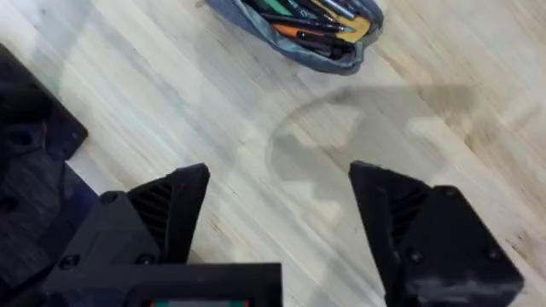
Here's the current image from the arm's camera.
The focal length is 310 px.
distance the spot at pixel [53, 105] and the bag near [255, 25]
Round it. Close to 0.37 m.
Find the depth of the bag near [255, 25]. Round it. Estimated at 0.32 m.
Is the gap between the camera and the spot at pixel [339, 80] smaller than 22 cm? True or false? false
